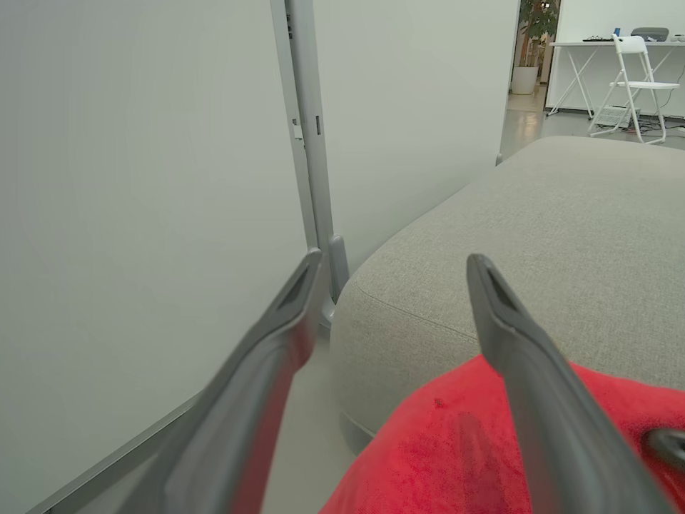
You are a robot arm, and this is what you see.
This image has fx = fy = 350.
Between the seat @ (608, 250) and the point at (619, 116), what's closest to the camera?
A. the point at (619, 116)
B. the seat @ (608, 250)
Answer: B.
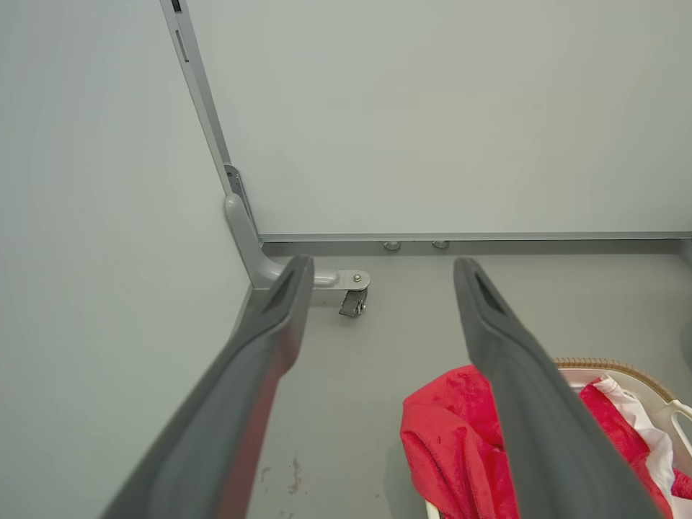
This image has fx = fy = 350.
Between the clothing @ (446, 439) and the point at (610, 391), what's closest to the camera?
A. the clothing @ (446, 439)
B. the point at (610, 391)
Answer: A.
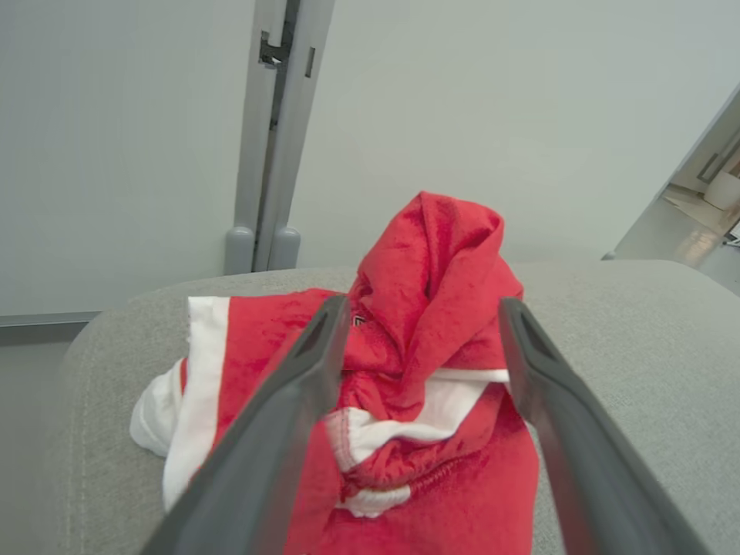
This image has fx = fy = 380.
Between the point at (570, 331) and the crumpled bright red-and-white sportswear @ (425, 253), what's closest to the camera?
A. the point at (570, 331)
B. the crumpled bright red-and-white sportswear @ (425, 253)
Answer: B.
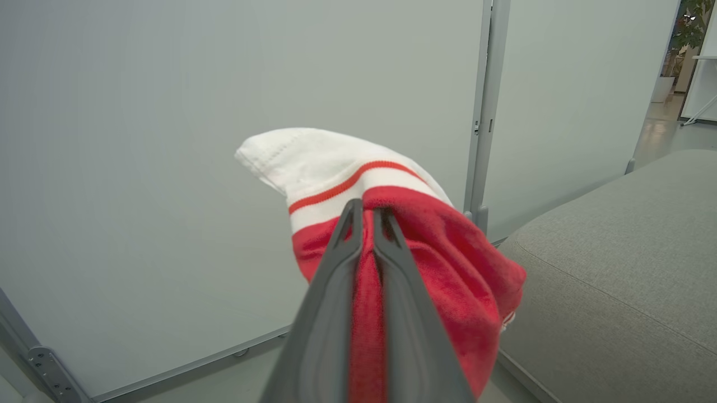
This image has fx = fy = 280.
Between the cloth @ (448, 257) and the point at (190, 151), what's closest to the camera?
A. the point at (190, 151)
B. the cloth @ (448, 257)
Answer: B.
